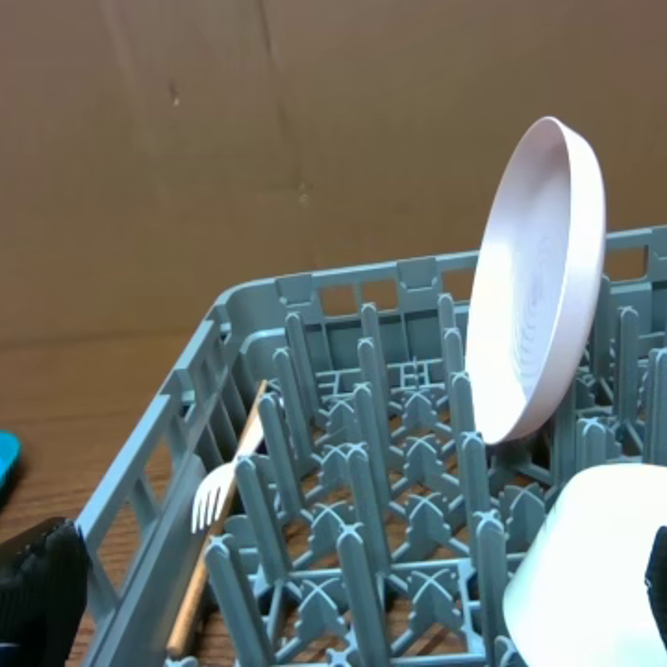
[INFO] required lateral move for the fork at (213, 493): Left.
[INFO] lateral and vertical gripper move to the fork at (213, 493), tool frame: Left 8.3 cm, down 14.0 cm.
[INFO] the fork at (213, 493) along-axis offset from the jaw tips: 18.2 cm.
